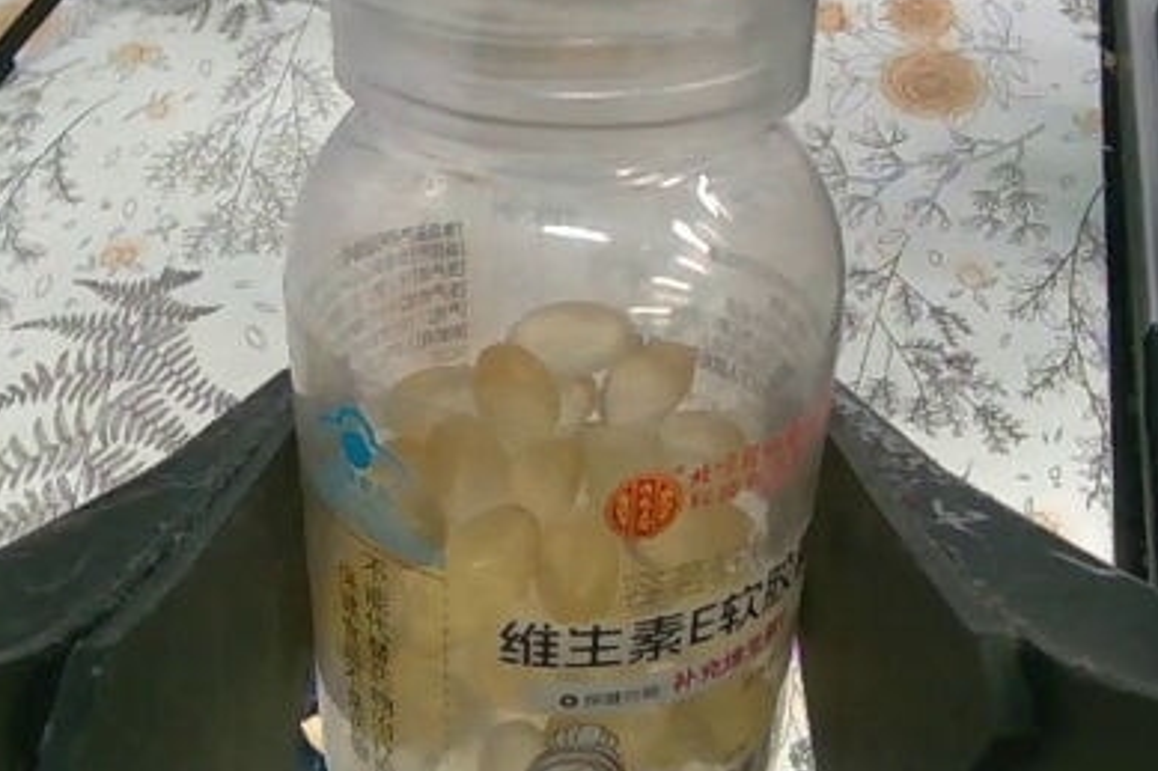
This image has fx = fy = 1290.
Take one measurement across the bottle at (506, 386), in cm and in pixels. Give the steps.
True size: about 4.5 cm
Endpoints: (296, 386), (829, 386)
Size in pixels = 829 - 296 = 533 px
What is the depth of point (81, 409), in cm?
44.3
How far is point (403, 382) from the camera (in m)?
0.10
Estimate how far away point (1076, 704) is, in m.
0.06
